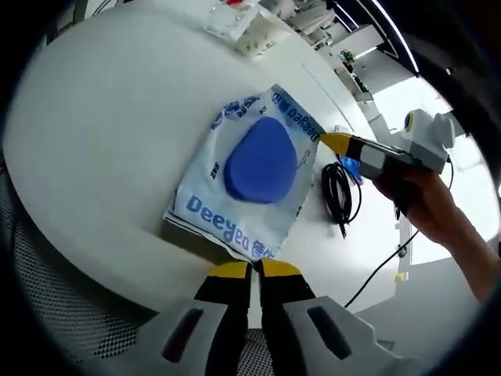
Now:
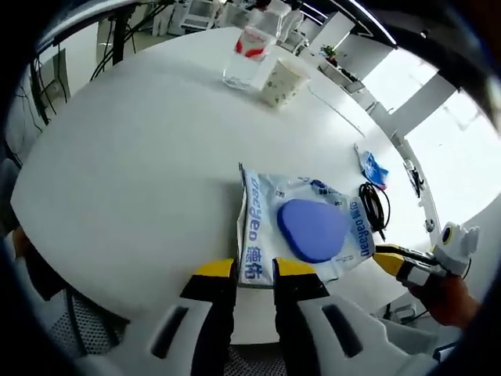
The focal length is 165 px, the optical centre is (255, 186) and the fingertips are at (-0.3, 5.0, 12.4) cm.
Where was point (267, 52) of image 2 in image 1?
[249, 4]
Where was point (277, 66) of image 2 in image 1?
[256, 16]
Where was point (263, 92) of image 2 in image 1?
[238, 41]
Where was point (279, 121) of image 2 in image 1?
[248, 69]
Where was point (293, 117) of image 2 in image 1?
[265, 70]
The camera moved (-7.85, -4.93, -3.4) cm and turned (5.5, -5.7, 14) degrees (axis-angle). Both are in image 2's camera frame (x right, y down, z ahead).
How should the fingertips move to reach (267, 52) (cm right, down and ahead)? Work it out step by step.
In image 1: (249, 4)
Lens distortion: too large to triangulate
Depth by eye: about 19.5 cm
Right of the camera: about 1.9 cm
Down from the camera: about -20.9 cm
Offset = (right, down, depth) - fingertips = (1.9, -20.9, 19.5) - (-0.3, 5.0, 12.4) = (2.2, -25.9, 7.1) cm
Between the fingers? no
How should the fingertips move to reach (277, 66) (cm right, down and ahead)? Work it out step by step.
In image 1: (256, 16)
Lens distortion: too large to triangulate
Depth by eye: about 20.9 cm
Right of the camera: about 3.5 cm
Down from the camera: about -19.1 cm
Offset = (right, down, depth) - fingertips = (3.5, -19.1, 20.9) - (-0.3, 5.0, 12.4) = (3.8, -24.1, 8.5) cm
Between the fingers? no
